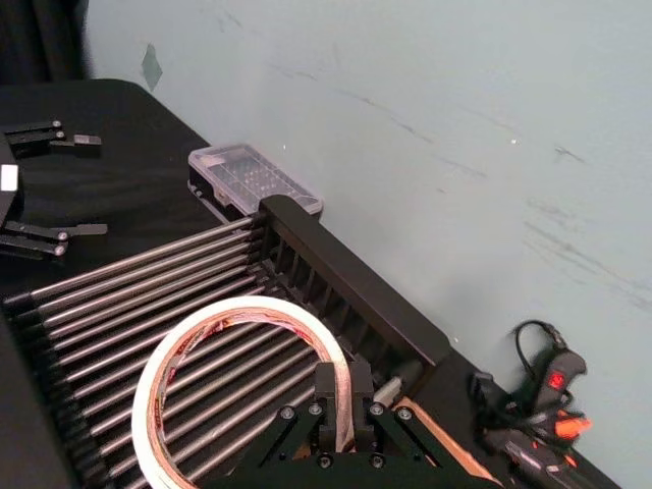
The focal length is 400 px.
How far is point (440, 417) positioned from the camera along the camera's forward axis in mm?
348

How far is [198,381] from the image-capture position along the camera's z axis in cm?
32.2

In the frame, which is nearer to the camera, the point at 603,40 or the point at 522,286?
the point at 603,40

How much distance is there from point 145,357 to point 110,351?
31 millimetres

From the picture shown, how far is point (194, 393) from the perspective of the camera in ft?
0.99

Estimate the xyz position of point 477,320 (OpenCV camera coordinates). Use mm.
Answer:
(140, 66, 376)

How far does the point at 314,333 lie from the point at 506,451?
0.760 feet

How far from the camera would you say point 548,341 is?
331 mm

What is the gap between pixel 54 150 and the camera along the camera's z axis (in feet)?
0.98

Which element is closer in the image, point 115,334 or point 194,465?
point 194,465

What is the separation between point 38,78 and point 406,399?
93.3cm

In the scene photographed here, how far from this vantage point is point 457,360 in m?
0.40

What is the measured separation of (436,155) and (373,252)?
0.447 ft

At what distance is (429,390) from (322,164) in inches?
10.42

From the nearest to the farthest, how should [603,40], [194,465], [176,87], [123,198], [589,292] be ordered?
[603,40] → [194,465] → [589,292] → [123,198] → [176,87]

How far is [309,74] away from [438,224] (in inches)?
8.40

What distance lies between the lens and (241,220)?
370mm

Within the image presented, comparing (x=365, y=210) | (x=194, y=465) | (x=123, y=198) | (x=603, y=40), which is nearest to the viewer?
(x=603, y=40)

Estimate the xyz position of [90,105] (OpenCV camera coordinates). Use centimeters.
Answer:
(-37.5, -22.9, 62.6)

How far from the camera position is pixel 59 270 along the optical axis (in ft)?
1.24

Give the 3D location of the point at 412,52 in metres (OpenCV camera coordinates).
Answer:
(0.070, -0.167, 0.335)

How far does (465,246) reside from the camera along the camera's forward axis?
0.36 metres
